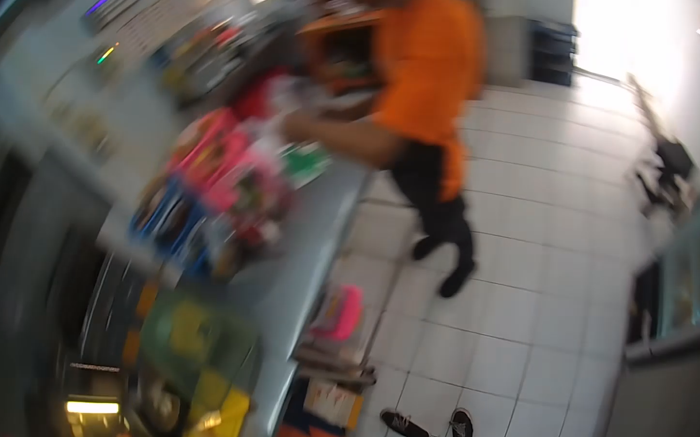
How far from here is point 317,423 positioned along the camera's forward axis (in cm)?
118.1

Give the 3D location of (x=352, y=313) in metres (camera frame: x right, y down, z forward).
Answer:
(0.007, 0.473, 1.432)

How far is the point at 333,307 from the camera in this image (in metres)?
1.388

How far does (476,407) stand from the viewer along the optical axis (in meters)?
1.160

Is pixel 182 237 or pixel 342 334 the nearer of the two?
pixel 182 237

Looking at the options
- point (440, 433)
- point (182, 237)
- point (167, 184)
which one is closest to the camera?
point (167, 184)

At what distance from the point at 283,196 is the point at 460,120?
0.670 metres

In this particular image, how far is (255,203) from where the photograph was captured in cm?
105.9

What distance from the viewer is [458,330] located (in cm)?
144.1

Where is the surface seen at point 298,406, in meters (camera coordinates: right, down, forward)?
(-0.282, 0.923, 1.244)

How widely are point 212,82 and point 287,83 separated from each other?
2.235 m

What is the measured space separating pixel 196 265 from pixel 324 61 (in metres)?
2.301

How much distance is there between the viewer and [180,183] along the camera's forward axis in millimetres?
968

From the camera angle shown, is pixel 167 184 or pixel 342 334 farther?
pixel 342 334

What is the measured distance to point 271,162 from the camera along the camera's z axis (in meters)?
1.219

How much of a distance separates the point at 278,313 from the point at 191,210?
506 millimetres

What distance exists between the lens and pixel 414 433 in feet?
3.783

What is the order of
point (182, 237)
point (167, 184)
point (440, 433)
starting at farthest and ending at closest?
point (440, 433), point (182, 237), point (167, 184)

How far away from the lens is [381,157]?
549 millimetres

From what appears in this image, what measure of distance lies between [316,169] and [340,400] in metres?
1.074

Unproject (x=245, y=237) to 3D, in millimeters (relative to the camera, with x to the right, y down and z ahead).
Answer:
(-377, 62, 1018)

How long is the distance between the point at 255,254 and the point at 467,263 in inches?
41.37
